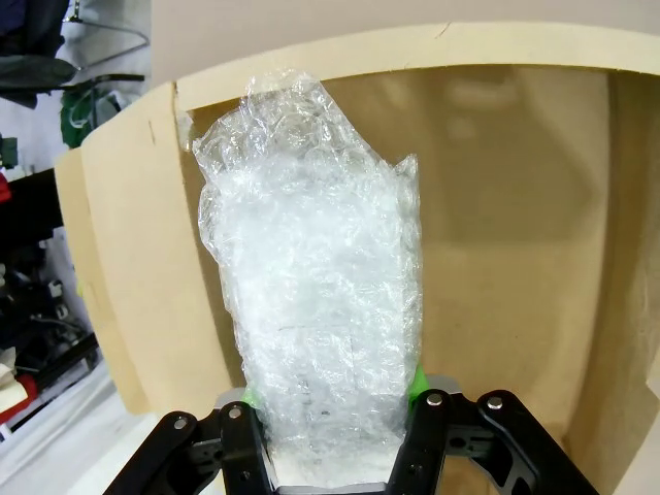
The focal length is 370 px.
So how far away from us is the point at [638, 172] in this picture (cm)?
Maybe 12.6 cm.
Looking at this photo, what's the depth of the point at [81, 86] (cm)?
Estimated at 113.3 cm.
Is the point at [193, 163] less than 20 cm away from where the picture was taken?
Yes
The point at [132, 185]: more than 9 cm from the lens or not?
Yes
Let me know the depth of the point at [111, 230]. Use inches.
7.8 in from the camera.
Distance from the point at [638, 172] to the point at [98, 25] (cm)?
Around 186.6 cm.
